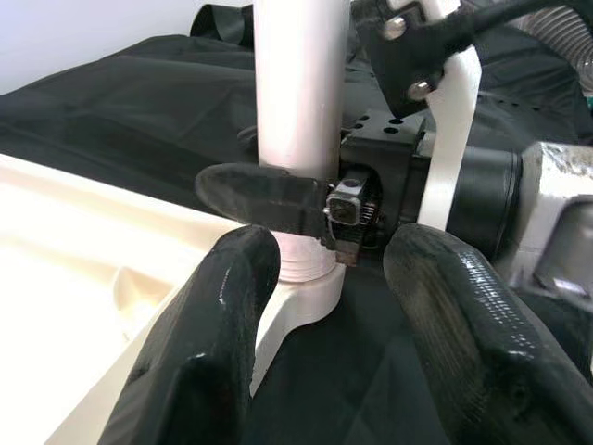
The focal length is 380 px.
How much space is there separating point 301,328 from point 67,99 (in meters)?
0.348

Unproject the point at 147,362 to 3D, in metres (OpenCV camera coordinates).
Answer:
(-0.024, 0.022, 0.060)

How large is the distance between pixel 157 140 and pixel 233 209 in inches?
8.40

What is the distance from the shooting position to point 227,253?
7.8 centimetres

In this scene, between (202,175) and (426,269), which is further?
(202,175)

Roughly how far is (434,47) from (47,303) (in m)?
0.225

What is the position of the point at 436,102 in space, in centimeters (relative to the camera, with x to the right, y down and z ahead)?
(4.4, -3.8, 11.9)

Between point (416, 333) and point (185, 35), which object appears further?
point (185, 35)

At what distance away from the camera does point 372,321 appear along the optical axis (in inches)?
8.37

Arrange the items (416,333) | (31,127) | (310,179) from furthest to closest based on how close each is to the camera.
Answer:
(31,127)
(310,179)
(416,333)

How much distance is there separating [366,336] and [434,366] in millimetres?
140

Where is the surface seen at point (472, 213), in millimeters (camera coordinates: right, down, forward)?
(60, -3, 131)

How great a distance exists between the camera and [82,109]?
0.369 metres

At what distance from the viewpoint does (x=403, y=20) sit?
0.104 metres

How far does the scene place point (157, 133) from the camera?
33.8cm

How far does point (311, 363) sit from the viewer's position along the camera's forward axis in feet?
0.636

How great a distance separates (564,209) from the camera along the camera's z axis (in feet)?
0.367

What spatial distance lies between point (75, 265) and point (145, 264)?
0.044 meters

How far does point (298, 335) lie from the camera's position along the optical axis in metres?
0.206

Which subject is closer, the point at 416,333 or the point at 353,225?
the point at 416,333

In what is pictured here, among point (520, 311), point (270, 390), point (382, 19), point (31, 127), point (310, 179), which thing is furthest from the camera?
point (31, 127)

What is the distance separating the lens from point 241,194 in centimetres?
14.6

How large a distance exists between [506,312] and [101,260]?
8.89 inches
